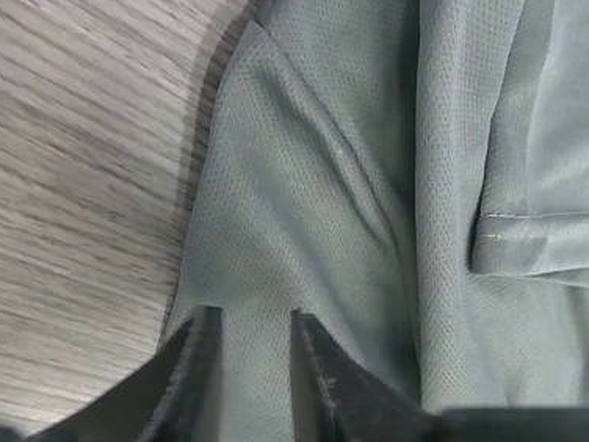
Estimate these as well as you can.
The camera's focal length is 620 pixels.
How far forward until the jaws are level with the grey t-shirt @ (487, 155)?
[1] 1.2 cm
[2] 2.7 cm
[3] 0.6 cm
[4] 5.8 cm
[4]
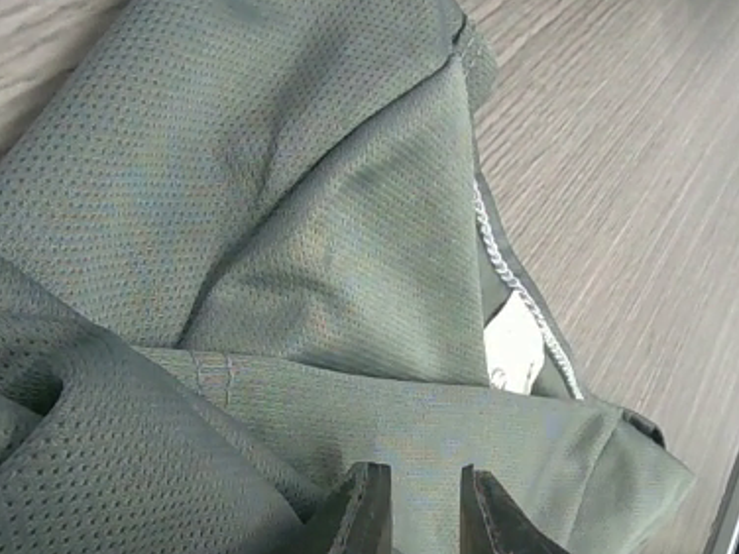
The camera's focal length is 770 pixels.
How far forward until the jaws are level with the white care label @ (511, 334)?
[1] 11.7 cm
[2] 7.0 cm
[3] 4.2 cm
[2]
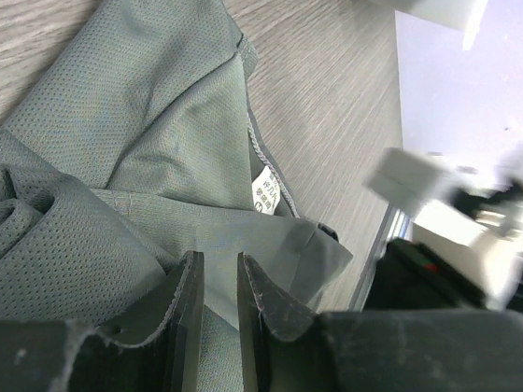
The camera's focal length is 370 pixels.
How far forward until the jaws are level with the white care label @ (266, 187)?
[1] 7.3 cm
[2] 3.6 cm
[1]
